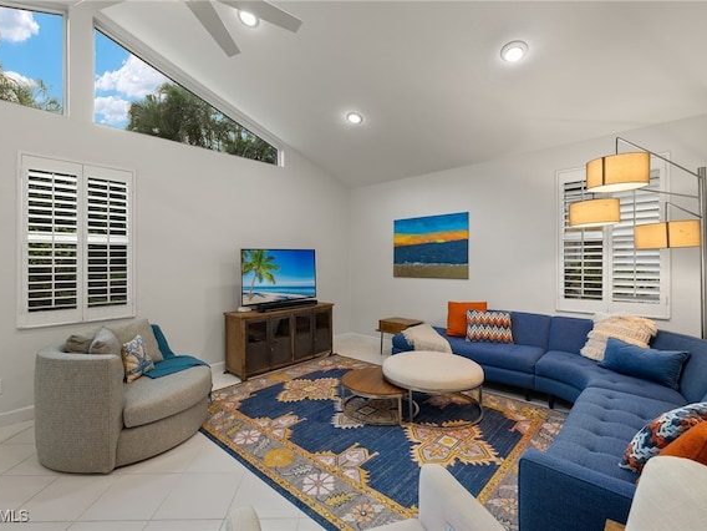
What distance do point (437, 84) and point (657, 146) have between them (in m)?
2.19

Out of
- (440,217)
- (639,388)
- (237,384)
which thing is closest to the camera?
(639,388)

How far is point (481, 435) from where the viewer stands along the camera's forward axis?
2.70m

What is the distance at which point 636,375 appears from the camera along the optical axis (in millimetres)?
2764

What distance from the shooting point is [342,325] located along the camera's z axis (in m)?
5.95

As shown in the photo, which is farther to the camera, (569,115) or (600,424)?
(569,115)

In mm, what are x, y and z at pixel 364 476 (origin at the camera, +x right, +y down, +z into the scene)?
(62, 1317, 2172)

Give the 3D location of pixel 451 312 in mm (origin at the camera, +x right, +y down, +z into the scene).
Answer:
(1191, 572, 4310)

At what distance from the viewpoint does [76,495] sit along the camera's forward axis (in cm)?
196

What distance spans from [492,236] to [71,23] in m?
4.97

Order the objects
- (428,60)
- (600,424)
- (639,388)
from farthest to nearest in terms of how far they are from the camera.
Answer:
(428,60) → (639,388) → (600,424)

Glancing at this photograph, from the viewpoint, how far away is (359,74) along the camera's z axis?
342 cm

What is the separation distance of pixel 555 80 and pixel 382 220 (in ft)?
9.71

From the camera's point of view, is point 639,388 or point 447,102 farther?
point 447,102

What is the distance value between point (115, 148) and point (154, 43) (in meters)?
1.24

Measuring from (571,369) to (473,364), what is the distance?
801 millimetres

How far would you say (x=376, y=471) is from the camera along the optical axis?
222 centimetres

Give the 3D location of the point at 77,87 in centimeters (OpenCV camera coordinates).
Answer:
(-261, -168, 319)

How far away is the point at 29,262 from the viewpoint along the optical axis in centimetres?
291

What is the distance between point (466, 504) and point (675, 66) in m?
3.59

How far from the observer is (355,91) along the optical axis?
3.68 metres

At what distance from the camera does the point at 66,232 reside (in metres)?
3.10

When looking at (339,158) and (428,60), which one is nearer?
(428,60)
